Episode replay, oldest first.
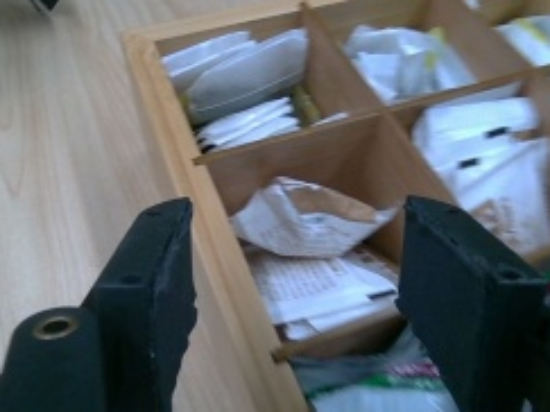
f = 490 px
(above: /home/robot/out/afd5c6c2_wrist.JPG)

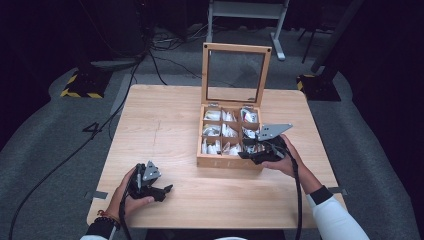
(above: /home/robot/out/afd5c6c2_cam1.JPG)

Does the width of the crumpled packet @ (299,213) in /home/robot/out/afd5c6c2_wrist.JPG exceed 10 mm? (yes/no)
yes
